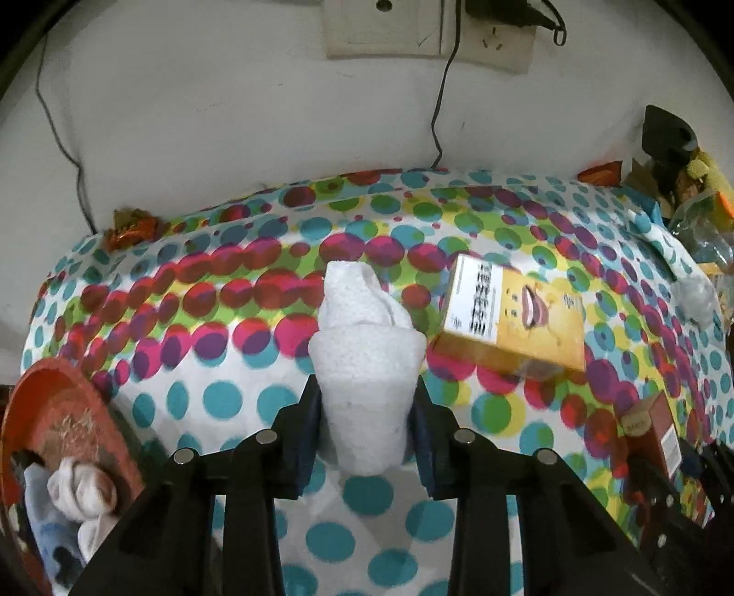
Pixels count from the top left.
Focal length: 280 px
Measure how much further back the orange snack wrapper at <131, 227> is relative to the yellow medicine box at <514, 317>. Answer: Depth difference is 7.4 cm.
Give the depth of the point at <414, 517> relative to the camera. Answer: It's 11.2 cm away.
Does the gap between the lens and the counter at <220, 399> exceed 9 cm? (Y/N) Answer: Y
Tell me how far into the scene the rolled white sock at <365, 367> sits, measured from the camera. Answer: Its depth is about 9.7 cm.
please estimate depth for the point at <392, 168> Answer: Depth: 24.2 cm.
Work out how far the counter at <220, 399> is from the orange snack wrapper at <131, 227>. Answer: Straight line: 21.7 cm.
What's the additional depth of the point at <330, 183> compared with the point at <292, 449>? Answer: The gap is 16.1 cm.
